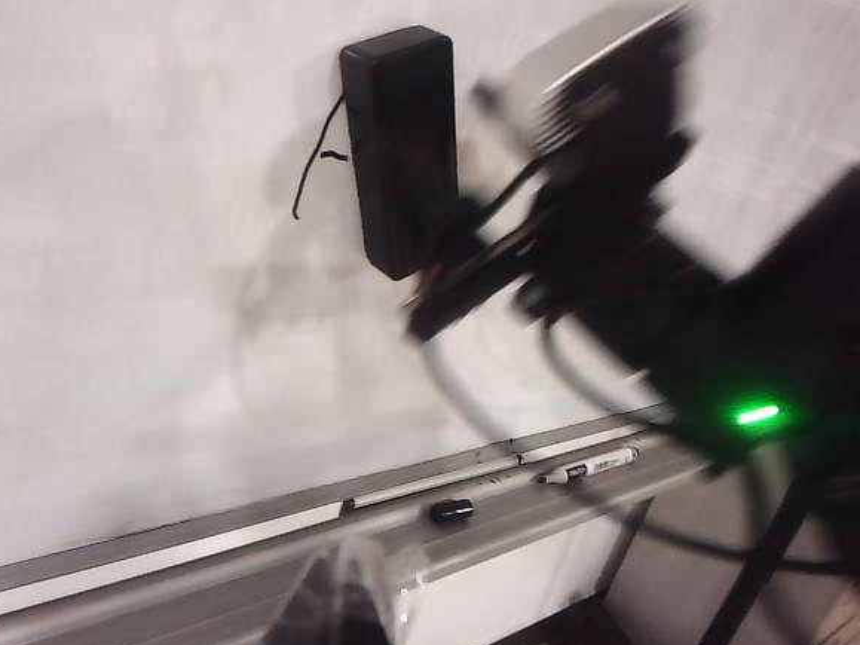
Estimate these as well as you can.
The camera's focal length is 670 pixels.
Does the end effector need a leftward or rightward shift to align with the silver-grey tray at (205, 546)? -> Left.
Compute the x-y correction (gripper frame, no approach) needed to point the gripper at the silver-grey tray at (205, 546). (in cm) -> 11.7 cm left, 26.7 cm down.
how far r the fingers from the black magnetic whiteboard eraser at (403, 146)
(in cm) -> 26.5 cm.
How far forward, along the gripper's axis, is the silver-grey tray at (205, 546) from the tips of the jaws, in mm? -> 243 mm.
